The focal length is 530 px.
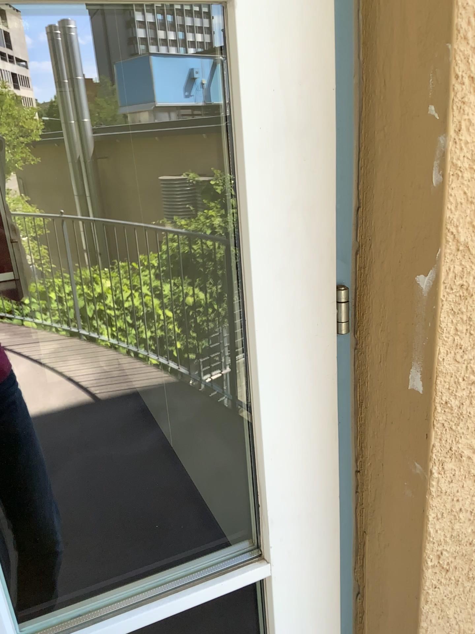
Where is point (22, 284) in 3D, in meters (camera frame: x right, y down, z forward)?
(-0.56, -0.07, 1.38)

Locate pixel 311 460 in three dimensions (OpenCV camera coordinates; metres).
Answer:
(0.11, 0.22, 0.79)

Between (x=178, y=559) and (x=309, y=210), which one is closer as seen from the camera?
(x=309, y=210)

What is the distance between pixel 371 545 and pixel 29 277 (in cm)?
102

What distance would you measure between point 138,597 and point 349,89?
2.50 ft

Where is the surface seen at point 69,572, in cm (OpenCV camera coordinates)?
(-63, 99, 200)

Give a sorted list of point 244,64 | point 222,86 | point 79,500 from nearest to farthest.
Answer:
point 244,64
point 222,86
point 79,500

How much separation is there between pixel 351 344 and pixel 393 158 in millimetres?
278

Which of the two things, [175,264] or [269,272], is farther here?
[175,264]

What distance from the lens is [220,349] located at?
183 centimetres

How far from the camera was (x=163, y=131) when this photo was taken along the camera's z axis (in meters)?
1.80

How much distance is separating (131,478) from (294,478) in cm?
193

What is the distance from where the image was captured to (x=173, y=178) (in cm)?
184

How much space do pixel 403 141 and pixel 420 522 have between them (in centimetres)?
50

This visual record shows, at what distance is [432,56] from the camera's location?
0.55 meters

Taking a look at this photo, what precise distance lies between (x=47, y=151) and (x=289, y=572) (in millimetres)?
2924

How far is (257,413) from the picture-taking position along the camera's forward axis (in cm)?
73

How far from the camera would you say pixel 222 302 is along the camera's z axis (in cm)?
165

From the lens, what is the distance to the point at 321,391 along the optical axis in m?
0.76

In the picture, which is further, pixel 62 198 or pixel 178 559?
pixel 62 198

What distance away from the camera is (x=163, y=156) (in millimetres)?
1879

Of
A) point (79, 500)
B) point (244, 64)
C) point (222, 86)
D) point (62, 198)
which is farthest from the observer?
point (62, 198)

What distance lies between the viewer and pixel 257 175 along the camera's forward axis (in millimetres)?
631
